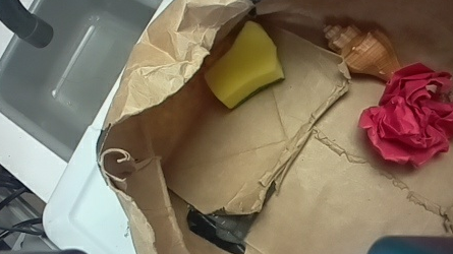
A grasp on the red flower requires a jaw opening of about 5 centimeters.
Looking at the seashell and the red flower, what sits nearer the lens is the red flower.
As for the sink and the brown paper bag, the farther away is the sink.
